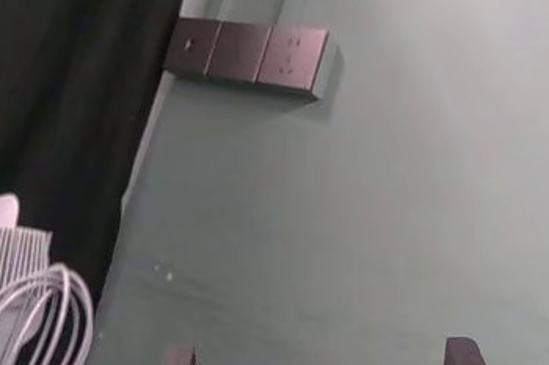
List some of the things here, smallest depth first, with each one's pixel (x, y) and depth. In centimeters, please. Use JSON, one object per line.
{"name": "dark metal block", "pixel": [297, 60], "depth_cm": 84.9}
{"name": "dark metal block", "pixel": [237, 55], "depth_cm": 89.8}
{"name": "dark metal block", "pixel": [193, 41], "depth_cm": 94.5}

